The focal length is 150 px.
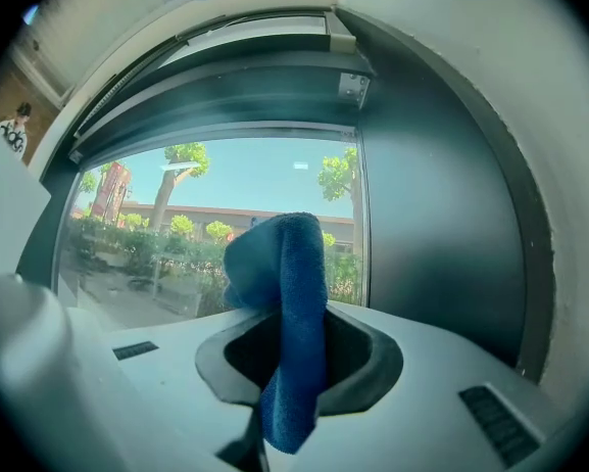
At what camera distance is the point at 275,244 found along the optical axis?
104 millimetres

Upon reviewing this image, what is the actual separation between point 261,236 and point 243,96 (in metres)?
0.202

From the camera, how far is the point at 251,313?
0.087 meters

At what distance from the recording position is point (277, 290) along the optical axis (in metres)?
0.100

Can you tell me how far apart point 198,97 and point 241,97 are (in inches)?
2.75

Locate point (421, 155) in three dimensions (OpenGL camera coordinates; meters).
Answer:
(0.081, 0.051, -0.074)

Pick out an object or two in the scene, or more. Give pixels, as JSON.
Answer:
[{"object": "window glass", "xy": [211, 202]}]

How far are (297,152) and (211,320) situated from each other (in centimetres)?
22.1

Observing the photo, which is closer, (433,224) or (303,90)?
(433,224)

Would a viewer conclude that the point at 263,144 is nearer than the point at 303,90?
No

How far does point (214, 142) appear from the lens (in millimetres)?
218

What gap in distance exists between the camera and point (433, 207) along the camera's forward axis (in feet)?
0.228

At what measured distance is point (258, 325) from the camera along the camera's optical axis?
0.073 metres

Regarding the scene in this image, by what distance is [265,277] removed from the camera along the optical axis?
103 millimetres

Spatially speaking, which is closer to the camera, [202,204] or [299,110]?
[299,110]

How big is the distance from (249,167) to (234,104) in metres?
0.095

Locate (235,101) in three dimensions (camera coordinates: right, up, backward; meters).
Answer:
(-0.086, 0.185, -0.165)

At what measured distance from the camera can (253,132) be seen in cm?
19.7
